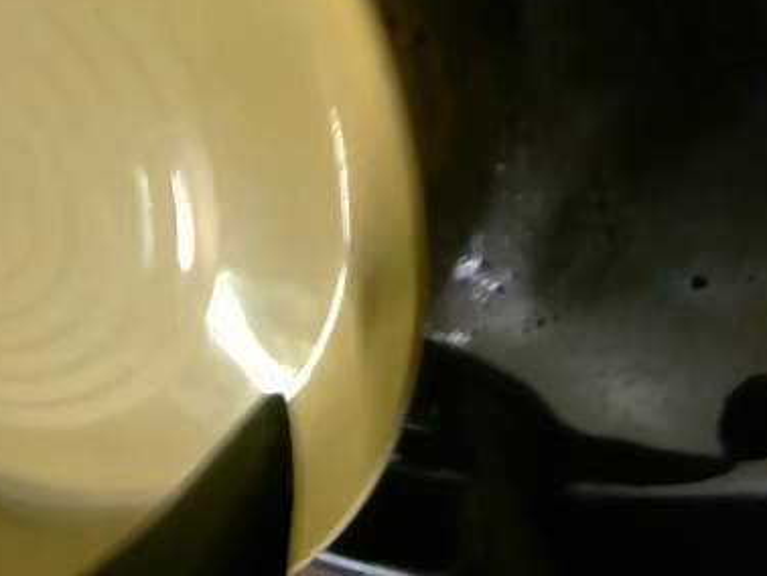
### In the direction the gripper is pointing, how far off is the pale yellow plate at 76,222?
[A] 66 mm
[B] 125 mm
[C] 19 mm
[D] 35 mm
D

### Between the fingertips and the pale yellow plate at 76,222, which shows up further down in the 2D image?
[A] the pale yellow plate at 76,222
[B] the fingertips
B

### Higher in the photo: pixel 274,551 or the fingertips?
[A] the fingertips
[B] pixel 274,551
A

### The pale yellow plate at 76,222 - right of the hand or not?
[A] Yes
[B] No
B

